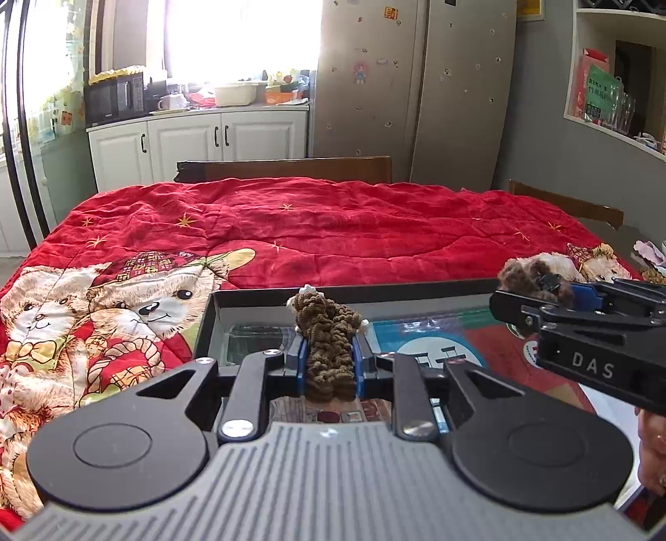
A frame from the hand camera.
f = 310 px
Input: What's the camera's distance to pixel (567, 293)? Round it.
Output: 16 centimetres
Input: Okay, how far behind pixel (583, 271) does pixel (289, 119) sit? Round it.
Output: 117 centimetres
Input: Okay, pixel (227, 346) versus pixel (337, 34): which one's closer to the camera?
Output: pixel (227, 346)
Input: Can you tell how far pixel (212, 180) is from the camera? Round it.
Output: 61 centimetres
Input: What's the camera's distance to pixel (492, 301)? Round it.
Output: 18 centimetres
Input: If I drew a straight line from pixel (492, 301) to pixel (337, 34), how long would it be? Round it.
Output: 124 centimetres
